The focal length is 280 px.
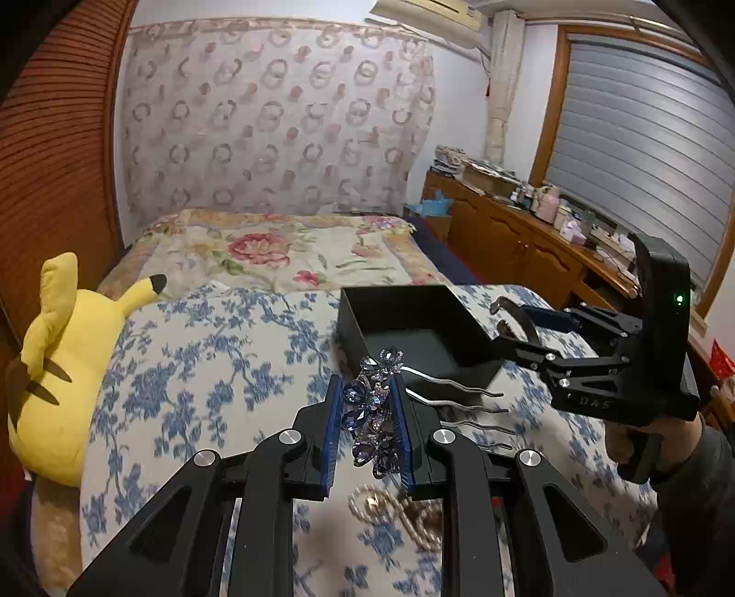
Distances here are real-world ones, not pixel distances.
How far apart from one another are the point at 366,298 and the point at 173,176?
202.2cm

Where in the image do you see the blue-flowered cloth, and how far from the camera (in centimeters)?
(207, 368), 24.3 centimeters

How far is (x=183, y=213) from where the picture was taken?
1072 millimetres

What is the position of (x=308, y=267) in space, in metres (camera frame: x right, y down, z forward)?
(-0.209, -0.157, 0.975)

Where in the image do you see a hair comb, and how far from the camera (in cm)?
(375,409), 11.8 cm

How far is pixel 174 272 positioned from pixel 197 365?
73.1 cm

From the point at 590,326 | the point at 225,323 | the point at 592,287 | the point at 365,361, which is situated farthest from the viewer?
the point at 592,287

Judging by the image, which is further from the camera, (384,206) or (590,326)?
(384,206)

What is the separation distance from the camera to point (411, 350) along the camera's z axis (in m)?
0.316

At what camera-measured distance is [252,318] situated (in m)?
0.312

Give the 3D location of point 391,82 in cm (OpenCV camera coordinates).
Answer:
(17.9, -168.6, 156.4)

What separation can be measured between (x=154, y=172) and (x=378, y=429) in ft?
7.280

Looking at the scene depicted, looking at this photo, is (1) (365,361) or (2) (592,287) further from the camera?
(2) (592,287)

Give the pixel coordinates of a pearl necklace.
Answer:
(395, 510)

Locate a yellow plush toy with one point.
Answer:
(60,368)

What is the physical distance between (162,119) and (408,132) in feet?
5.992

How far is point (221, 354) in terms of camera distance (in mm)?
261

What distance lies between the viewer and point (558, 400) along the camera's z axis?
13.7 cm

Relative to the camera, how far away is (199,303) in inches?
12.30

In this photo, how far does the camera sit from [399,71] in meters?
1.519

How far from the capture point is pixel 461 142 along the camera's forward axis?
6.679 ft
